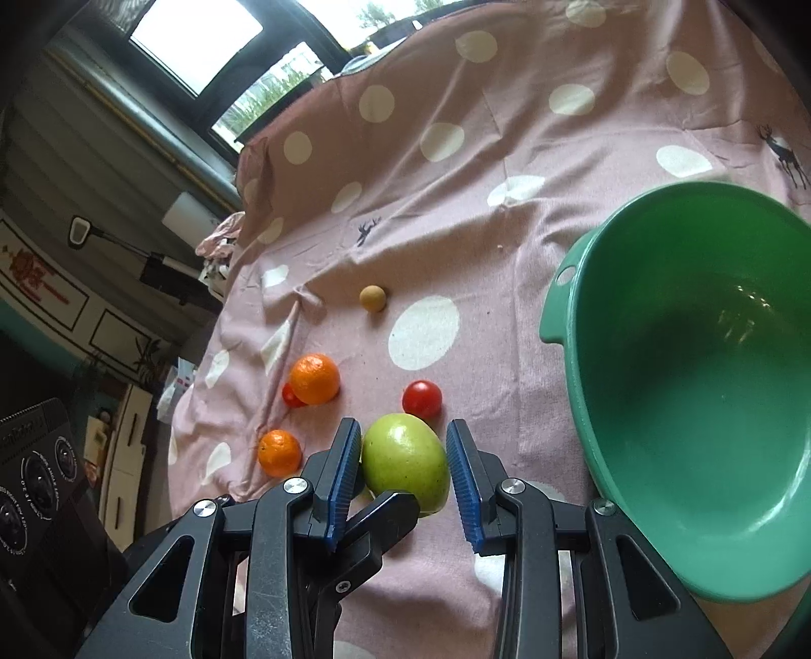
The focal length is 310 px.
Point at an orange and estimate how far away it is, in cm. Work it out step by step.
Pixel: (314, 378)
Edges: (304, 355), (325, 402)
Size in pixels = sqrt((325 - 304)^2 + (402 - 355)^2) = 51 px
True size: about 4.6 cm
Depth = focal length * true size / size in pixels = 310 * 4.6 / 51 = 28.0 cm
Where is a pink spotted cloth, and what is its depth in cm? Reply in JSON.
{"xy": [443, 175], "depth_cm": 35.6}
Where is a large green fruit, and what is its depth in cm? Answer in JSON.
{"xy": [404, 454], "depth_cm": 10.6}
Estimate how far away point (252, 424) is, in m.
0.32
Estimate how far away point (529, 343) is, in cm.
18.2
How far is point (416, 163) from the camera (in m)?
0.39
